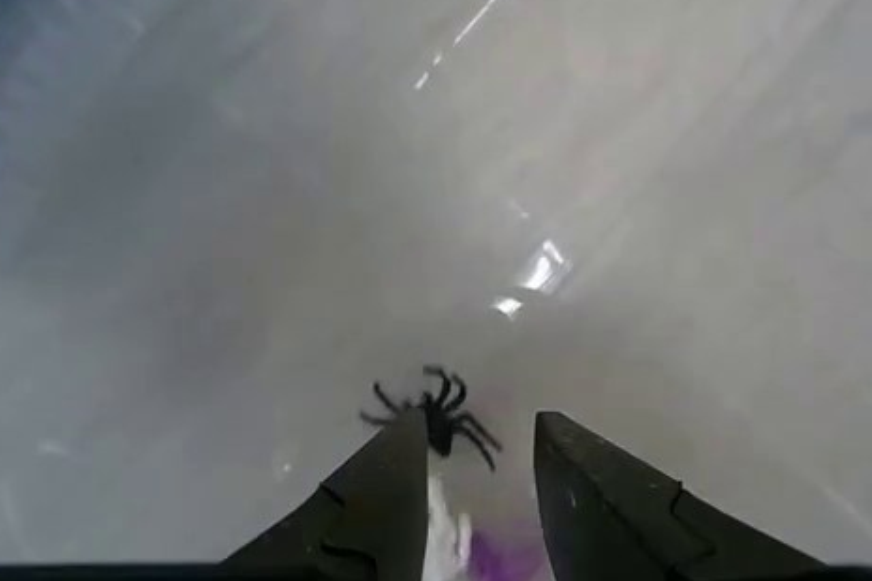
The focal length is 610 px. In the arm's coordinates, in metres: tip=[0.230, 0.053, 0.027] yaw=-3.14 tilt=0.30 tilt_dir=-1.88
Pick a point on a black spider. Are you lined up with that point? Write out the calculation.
Black spider: at (450, 420)
Going straight down, the gripper lands at: (457, 402)
Gap right in the picture: about -0.001 m
Gap up in the picture: about -0.004 m
Picture right, in the arm's axes = (cos(yaw), sin(yaw)) = (cos(-3.14), sin(-3.14)) = (-1.000, -0.002)
Picture up, in the arm's axes = (-sin(yaw), cos(yaw)) = (0.002, -1.000)
Move = gap right * picture right + gap up * picture up = -0.001 * (-1.000, -0.002) + (-0.004) * (0.002, -1.000) = (0.001, 0.004) m
Goal = tip + move = (0.230, 0.053) + (0.001, 0.004) = (0.231, 0.057) m
Distance to move = sqrt(0.001^2 + 0.004^2) = 0.004 m
Lined up (within 0.02 m)? 0.004 < 0.02, so yes
